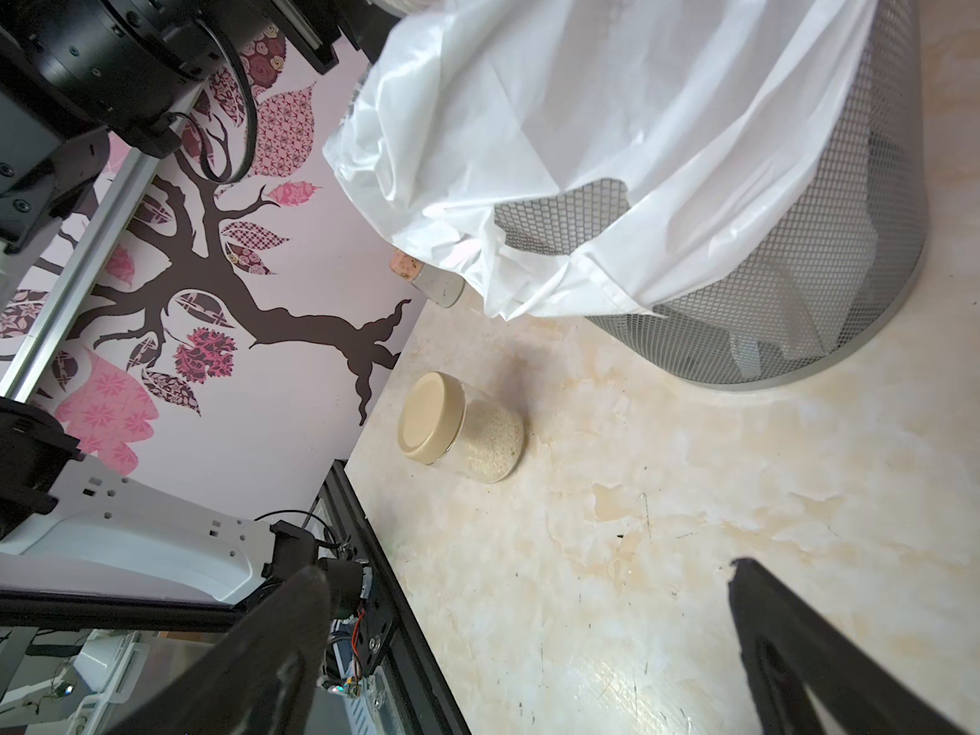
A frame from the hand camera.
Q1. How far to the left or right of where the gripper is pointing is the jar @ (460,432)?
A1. My estimate is 67mm to the left.

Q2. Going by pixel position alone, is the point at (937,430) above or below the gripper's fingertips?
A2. In the photo, the point at (937,430) is above the gripper's fingertips.

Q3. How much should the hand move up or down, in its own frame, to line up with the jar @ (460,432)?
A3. It's 146mm down.

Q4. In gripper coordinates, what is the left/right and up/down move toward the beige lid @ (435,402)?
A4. Shift 92mm to the left and 124mm down.

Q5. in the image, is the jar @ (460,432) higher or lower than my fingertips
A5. The jar @ (460,432) is higher in the image.

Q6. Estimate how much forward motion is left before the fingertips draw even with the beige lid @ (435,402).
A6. Looks like 267mm.

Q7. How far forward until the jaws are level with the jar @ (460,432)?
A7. Estimated 252mm.

